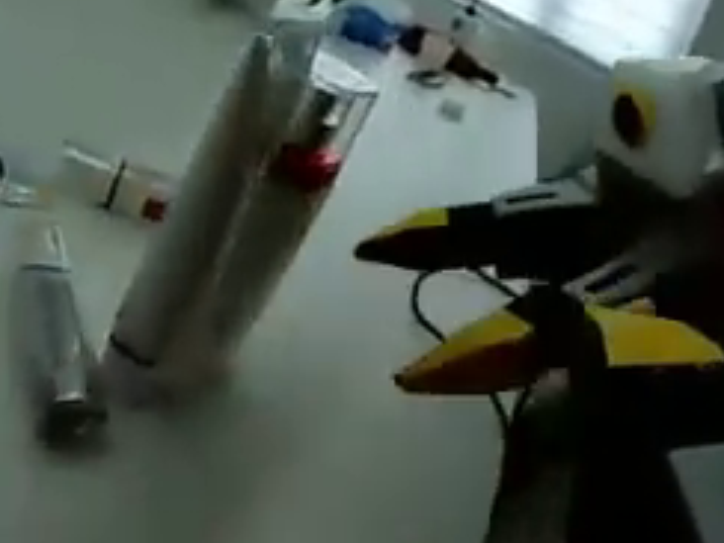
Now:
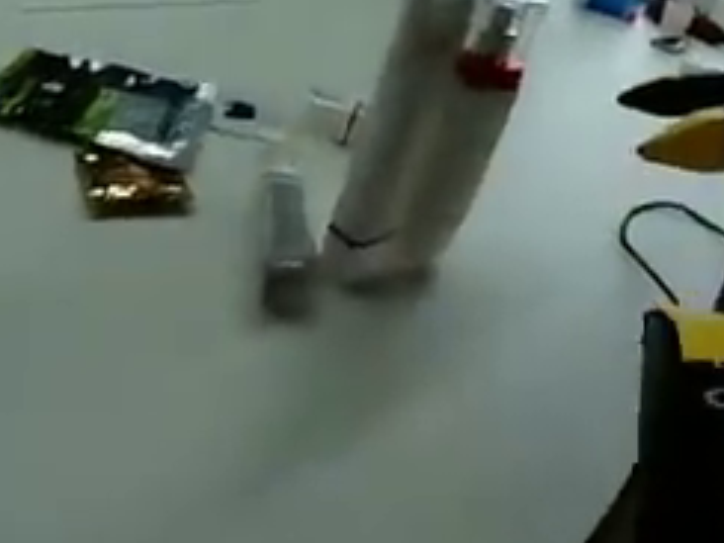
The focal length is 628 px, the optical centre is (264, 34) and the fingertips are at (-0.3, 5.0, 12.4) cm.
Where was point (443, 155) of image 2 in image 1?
[248, 256]
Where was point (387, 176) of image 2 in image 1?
[190, 287]
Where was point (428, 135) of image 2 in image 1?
[238, 236]
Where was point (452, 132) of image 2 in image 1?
[261, 229]
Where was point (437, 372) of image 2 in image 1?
[247, 500]
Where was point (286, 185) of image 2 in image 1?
[56, 283]
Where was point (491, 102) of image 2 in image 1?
[305, 198]
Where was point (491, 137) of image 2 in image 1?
[297, 233]
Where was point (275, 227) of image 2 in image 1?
[49, 343]
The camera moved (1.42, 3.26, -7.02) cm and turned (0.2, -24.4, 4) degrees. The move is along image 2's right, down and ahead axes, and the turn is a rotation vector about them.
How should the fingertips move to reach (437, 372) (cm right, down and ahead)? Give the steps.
Match in image 1: (247, 500)
Lens distortion: too large to triangulate
Depth by eye ≈ 26.7 cm
Right of the camera ≈ 8.5 cm
Down from the camera ≈ 16.6 cm
Offset = (right, down, depth) - fingertips = (8.5, 16.6, 26.7) - (-0.3, 5.0, 12.4) = (8.8, 11.6, 14.3) cm
Between the fingers? no
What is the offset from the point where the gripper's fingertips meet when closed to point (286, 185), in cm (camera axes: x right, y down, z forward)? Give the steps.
Match in image 1: (56, 283)
Lens distortion: too large to triangulate
Depth by eye ≈ 34.6 cm
Right of the camera ≈ 1.2 cm
Down from the camera ≈ 8.5 cm
Offset = (right, down, depth) - fingertips = (1.2, 8.5, 34.6) - (-0.3, 5.0, 12.4) = (1.5, 3.5, 22.2) cm
Between the fingers? no
